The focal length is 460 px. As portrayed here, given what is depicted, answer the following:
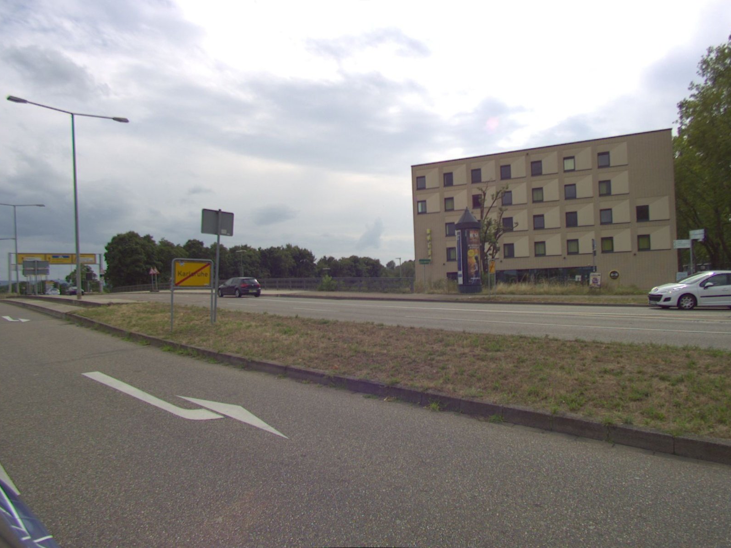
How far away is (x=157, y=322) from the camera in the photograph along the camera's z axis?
13111 millimetres

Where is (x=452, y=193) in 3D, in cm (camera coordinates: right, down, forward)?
(972, -874, 5103)

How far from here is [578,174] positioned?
4578 centimetres

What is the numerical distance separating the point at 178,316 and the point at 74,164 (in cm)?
1638

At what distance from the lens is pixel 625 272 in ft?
145

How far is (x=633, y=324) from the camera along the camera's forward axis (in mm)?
11345

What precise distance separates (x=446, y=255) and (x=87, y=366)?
150 feet

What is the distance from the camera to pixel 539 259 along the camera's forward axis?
47254mm

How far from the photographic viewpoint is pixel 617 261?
4436 centimetres

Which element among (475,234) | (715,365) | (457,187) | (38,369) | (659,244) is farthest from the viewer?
(457,187)

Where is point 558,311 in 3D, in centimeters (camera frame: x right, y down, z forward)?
(710, 134, 1675)

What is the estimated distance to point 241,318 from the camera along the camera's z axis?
40.7 feet

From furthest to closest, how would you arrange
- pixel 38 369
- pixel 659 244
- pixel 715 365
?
1. pixel 659 244
2. pixel 38 369
3. pixel 715 365

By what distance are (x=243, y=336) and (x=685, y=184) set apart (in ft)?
197

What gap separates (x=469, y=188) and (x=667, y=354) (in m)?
46.0

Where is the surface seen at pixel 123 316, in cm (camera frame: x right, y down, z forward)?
(-805, 138, 1521)

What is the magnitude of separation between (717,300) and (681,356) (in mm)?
14020

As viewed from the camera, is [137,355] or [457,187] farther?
[457,187]

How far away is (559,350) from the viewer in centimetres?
643

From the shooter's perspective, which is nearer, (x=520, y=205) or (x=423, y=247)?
(x=520, y=205)

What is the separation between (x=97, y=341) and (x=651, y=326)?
13.5 m

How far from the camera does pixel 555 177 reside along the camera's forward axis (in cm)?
4668

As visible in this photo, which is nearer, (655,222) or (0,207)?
(655,222)
